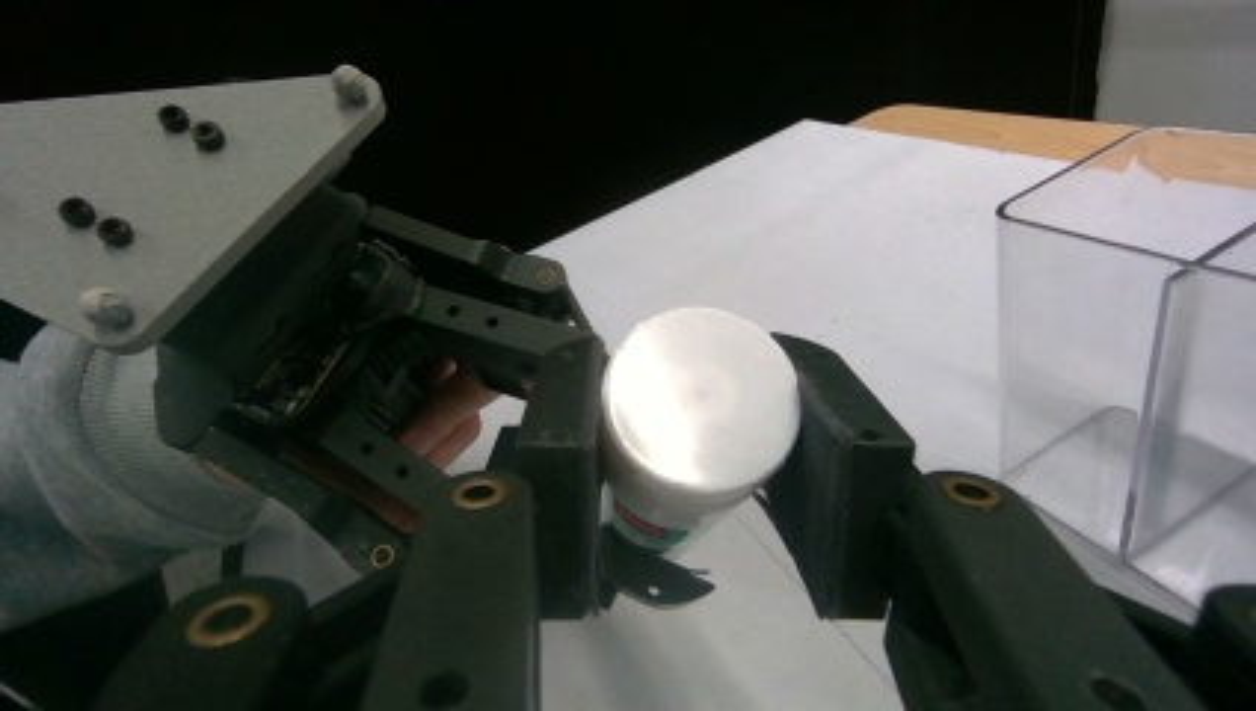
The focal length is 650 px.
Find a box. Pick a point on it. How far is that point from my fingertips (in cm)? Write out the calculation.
Where the fingertips would meet: at (677, 392), depth ≈ 11.2 cm
Box: at (1171, 362), depth ≈ 13.9 cm
Ahead = object depth - fingertip depth = 13.9 - 11.2 = 2.7 cm
Right of the fingertips ≈ 10.9 cm
Down from the fingertips ≈ -0.5 cm
Distance = √(ahead² + right² + down²) = √(2.7² + 10.9² + (-0.5)²) = 11.2 cm
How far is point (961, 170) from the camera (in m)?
0.410
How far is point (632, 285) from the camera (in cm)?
41.7
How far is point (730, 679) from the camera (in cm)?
19.0
